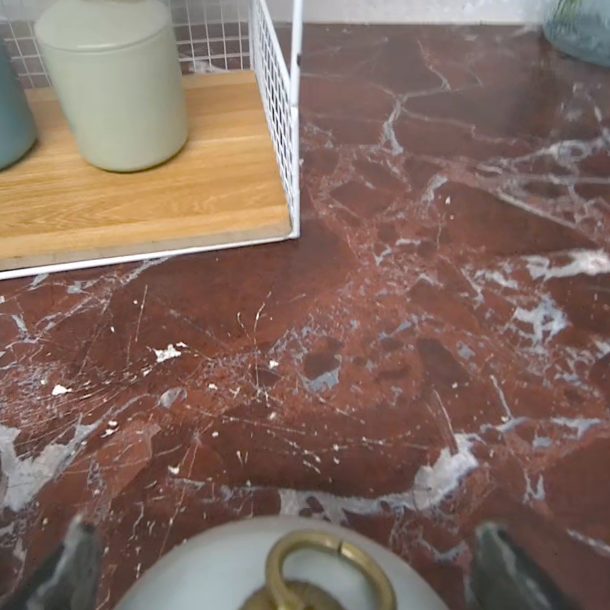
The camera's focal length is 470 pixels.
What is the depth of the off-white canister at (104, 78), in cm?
26.3
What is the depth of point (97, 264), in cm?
26.4
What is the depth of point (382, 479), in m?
0.188
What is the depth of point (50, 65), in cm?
25.6
